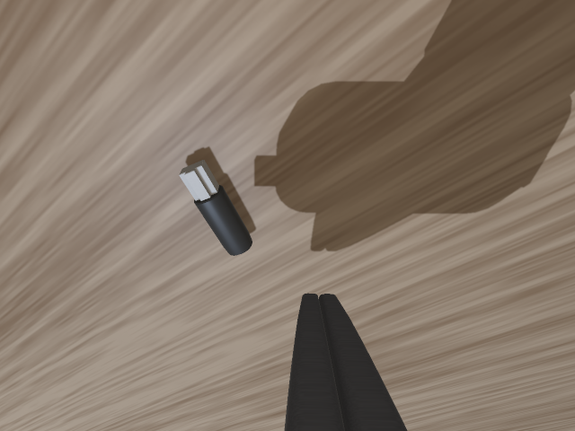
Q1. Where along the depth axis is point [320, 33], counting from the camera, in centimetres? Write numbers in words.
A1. eleven centimetres

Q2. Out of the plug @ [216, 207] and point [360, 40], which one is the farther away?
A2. the plug @ [216, 207]

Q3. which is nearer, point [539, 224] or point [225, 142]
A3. point [225, 142]

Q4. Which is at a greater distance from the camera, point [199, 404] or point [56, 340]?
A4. point [199, 404]

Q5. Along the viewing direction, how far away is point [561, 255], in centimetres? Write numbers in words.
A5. eighteen centimetres

